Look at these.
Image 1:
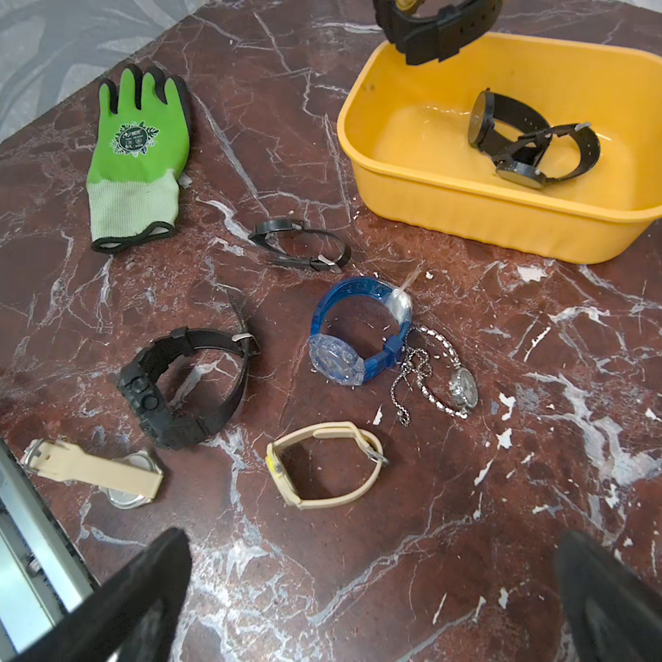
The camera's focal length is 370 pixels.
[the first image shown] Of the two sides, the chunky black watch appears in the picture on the right.
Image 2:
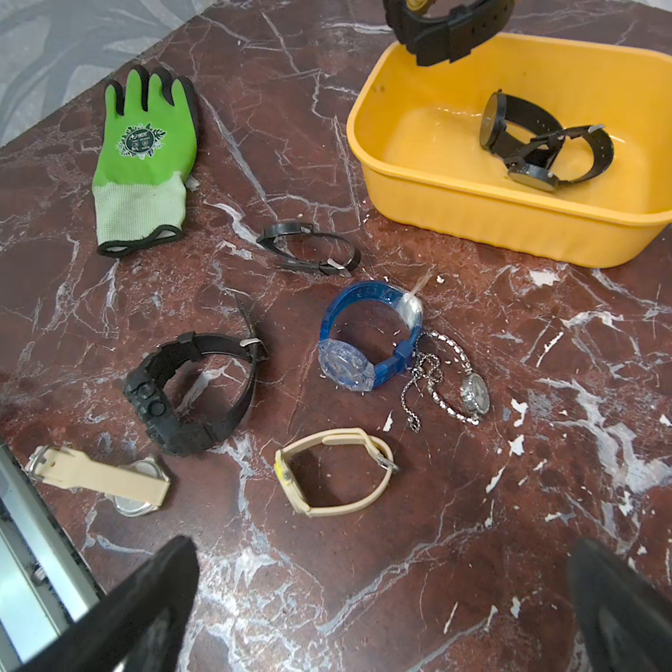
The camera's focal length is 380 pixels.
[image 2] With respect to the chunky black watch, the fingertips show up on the left side of the frame.
